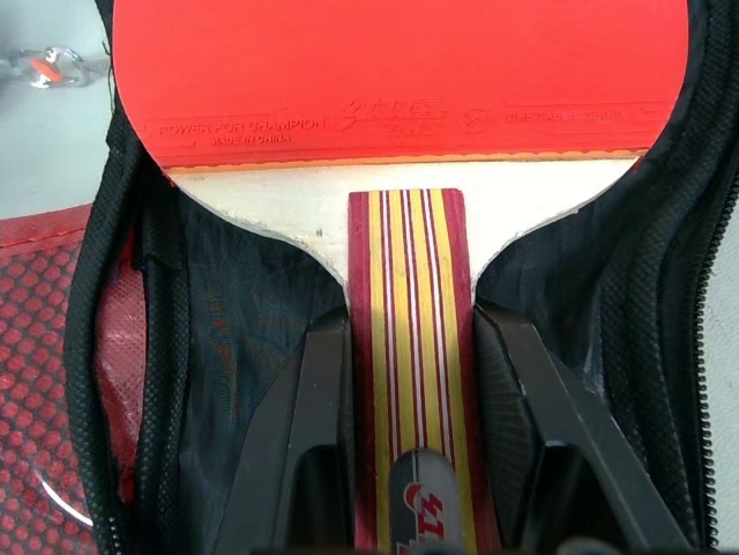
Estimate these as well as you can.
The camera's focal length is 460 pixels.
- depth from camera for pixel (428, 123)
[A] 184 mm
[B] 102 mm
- B
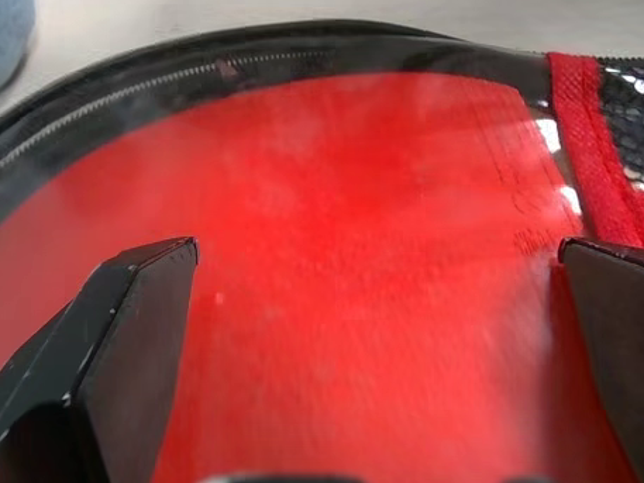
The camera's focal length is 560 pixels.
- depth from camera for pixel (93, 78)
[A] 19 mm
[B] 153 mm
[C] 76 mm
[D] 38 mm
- B
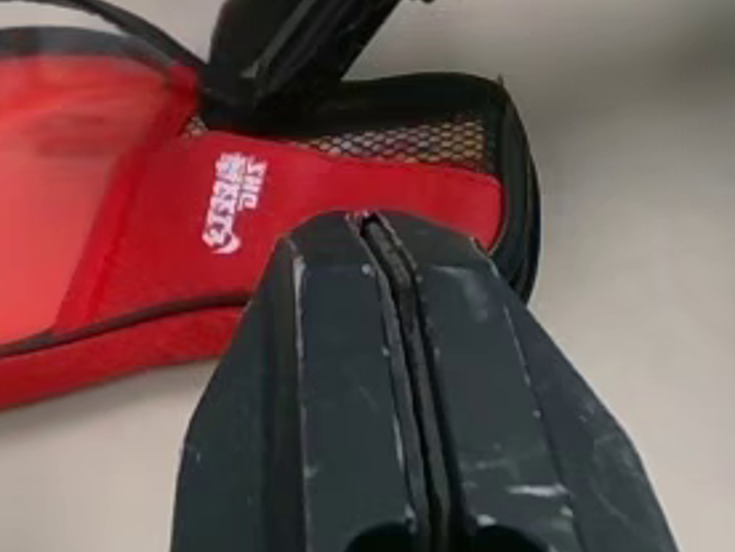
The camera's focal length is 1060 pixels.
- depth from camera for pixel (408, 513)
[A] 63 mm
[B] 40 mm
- A
